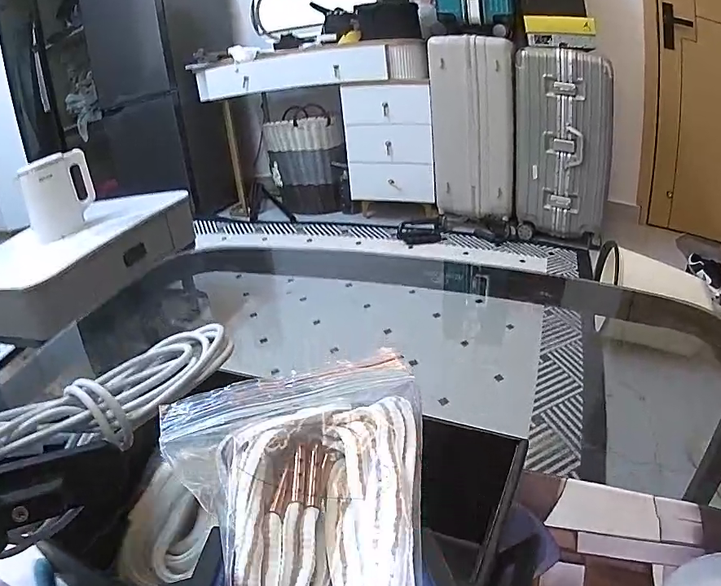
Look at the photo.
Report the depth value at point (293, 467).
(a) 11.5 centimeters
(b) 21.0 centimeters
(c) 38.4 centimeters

(a)

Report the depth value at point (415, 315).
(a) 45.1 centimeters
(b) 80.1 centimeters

(a)

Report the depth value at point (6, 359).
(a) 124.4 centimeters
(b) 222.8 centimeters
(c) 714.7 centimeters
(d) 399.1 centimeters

(a)

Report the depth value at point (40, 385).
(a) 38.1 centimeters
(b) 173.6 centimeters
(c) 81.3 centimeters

(a)

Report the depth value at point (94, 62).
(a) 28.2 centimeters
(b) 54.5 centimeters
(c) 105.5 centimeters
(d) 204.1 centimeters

(d)

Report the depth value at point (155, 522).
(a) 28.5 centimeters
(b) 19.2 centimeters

(b)

